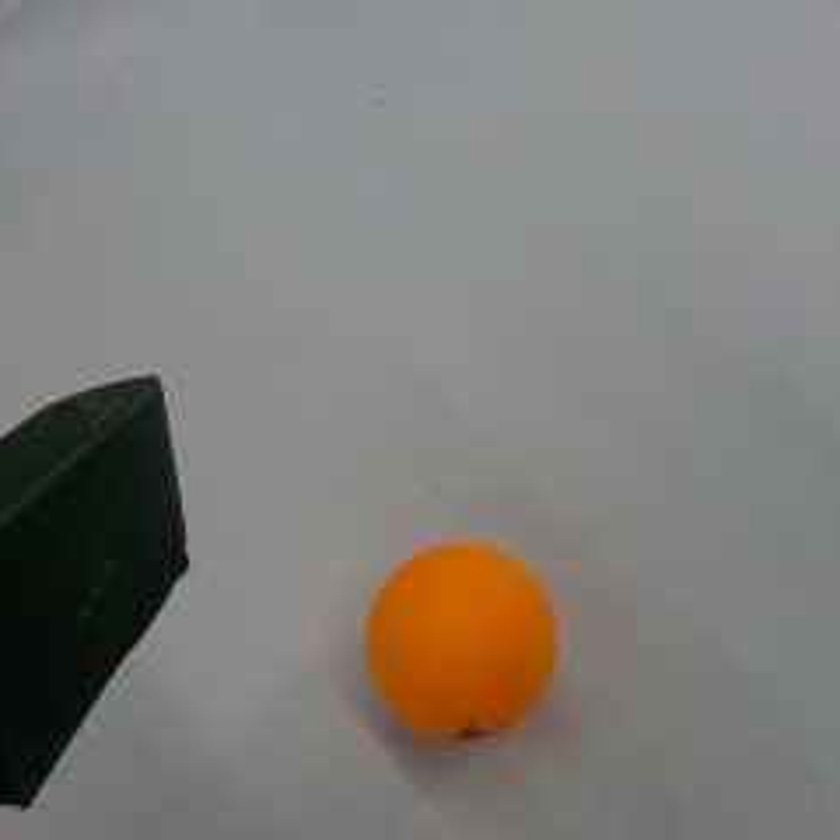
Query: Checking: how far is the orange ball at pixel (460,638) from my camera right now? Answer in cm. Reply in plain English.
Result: That's 14.8 centimetres.
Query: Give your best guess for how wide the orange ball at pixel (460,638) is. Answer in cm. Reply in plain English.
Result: It measures about 3.8 centimetres.
